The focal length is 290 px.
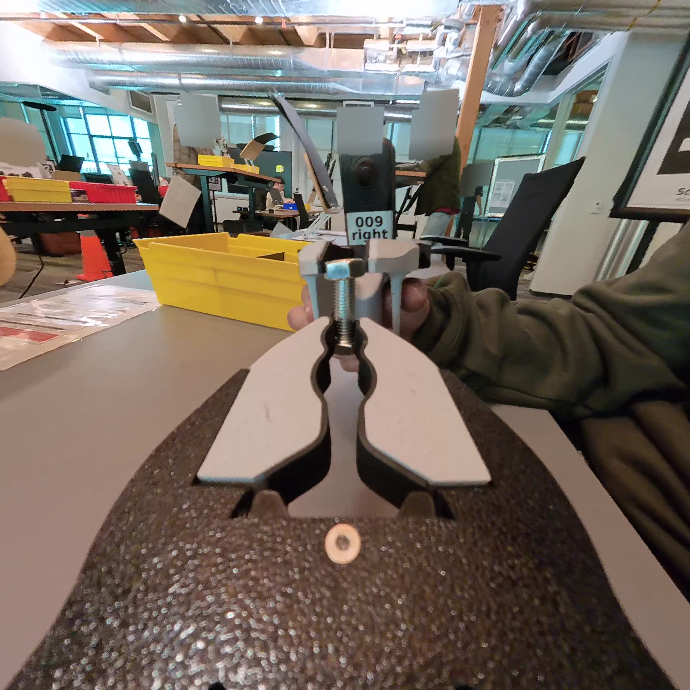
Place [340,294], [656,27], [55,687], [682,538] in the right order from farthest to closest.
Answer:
[656,27], [682,538], [340,294], [55,687]

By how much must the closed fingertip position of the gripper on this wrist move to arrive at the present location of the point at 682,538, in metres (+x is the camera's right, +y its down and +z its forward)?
(0.234, 0.144, 0.058)

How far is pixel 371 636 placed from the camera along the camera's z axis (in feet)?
0.13

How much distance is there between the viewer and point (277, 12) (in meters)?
2.92

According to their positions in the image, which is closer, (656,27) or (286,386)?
(286,386)

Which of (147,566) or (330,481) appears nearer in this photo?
(147,566)

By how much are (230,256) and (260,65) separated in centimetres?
638.0

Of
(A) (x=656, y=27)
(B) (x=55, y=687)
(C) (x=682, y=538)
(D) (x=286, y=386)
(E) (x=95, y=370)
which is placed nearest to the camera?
(B) (x=55, y=687)

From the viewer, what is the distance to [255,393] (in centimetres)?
8.4

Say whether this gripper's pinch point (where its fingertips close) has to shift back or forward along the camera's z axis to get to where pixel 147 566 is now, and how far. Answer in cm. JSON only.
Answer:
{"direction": "back", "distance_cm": 9.4}

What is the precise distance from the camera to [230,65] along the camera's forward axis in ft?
15.71

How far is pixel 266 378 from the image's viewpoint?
0.09 meters

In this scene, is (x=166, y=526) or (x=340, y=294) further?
(x=340, y=294)

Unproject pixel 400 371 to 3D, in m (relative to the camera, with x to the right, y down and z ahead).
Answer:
(0.018, 0.009, 0.093)

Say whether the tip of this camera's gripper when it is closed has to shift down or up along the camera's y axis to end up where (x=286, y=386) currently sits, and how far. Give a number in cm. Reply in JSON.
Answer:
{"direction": "down", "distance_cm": 2.3}

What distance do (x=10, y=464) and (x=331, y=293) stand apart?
247 mm

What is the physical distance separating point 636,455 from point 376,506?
0.762 feet

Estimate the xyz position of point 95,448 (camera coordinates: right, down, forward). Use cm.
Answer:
(-18.3, 7.6, 21.3)

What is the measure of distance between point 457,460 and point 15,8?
6.29 m

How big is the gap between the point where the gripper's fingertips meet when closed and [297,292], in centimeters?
25.9

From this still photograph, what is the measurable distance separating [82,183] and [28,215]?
0.40 meters

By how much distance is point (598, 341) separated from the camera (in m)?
0.28

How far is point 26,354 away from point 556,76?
242.12 inches

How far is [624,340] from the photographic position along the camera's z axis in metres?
0.27

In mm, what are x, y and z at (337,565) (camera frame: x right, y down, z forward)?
(-1, 35, 47)

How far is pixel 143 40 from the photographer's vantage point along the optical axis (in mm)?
4846

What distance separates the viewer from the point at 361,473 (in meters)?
0.08
